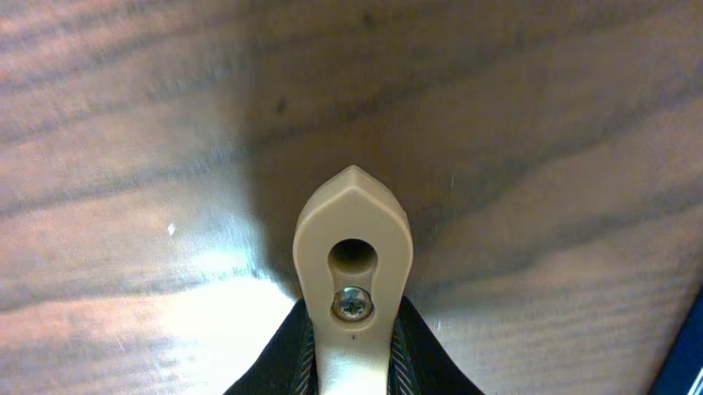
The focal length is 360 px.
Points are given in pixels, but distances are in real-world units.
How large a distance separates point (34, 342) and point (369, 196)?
0.11m

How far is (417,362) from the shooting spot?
0.07m

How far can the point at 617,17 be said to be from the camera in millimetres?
70

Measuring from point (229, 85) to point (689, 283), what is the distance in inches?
4.82

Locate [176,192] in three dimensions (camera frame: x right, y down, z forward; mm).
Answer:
(-41, -1, 86)

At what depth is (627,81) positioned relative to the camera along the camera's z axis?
7.4cm

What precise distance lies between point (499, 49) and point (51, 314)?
13.4 centimetres

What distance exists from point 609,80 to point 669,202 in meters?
0.03

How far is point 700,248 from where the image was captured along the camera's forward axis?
8.7cm

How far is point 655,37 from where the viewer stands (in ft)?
0.23

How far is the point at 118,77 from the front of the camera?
0.252ft

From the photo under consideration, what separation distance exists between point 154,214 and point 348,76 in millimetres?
58

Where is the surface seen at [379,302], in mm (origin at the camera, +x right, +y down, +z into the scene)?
(7, 23, 77)

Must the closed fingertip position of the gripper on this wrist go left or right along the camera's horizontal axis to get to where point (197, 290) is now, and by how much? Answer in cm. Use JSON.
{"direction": "left", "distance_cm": 4.0}

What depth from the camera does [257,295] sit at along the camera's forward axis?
3.74 inches

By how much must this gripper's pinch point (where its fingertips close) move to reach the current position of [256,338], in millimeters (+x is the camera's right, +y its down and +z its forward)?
(-26, 5, 5)

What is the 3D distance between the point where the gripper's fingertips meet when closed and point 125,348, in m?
0.07

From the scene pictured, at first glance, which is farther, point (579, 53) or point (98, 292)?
point (98, 292)

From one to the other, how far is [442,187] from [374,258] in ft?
0.08

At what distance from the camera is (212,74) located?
3.00 inches

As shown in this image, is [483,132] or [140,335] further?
[140,335]

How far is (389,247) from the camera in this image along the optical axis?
0.07 metres

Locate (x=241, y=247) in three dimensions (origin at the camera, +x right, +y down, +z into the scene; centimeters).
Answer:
(-2.7, 1.3, 9.0)
